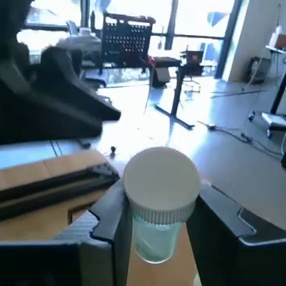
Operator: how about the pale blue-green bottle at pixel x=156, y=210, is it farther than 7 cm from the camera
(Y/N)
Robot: Y
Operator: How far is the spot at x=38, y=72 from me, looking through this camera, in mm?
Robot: 180 mm
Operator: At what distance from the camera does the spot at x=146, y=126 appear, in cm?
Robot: 299.5 cm
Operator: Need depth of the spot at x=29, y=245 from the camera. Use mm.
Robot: 34 mm
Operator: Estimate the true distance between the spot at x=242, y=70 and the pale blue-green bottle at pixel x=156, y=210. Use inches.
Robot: 228.5 in
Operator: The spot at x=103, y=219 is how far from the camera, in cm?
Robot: 6.8 cm
